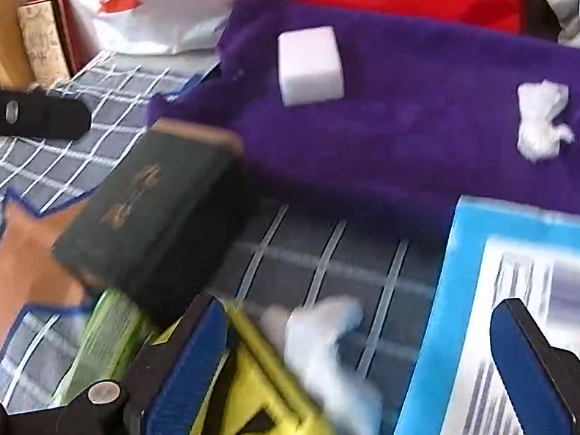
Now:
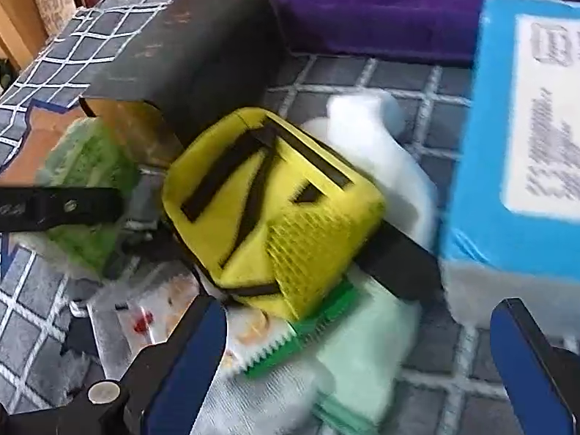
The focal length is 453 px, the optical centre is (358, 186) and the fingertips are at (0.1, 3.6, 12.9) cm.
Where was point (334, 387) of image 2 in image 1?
out of view
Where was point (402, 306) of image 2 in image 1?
out of view
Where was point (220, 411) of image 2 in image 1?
out of view
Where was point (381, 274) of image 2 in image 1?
out of view
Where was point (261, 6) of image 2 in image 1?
[229, 168]
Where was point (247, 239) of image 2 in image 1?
out of view
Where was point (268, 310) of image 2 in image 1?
out of view
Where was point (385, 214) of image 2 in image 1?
out of view
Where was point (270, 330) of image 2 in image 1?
out of view
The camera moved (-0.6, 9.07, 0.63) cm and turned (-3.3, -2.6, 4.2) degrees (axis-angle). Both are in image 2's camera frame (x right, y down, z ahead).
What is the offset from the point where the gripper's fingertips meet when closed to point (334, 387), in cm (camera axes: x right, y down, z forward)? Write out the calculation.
In image 1: out of view, so can't triangulate
Estimated depth ≈ 15.4 cm
Right of the camera ≈ -0.9 cm
Down from the camera ≈ 7.4 cm
From the fingertips = (right, down, depth) - fingertips = (-0.9, 7.4, 15.4) - (0.1, 3.6, 12.9) = (-1.0, 3.8, 2.5) cm
Between the fingers? no
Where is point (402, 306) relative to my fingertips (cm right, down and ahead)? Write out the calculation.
In image 1: out of view, so can't triangulate
Estimated depth ≈ 16.7 cm
Right of the camera = (x - centre x) × depth / focal length = (402 - 358) × 16.7 / 453 = 1.6 cm
Down from the camera = (y - centre y) × depth / focal length = (306 - 186) × 16.7 / 453 = 4.4 cm
From the fingertips = (right, down, depth) - fingertips = (1.6, 4.4, 16.7) - (0.1, 3.6, 12.9) = (1.5, 0.8, 3.8) cm
Between the fingers? no
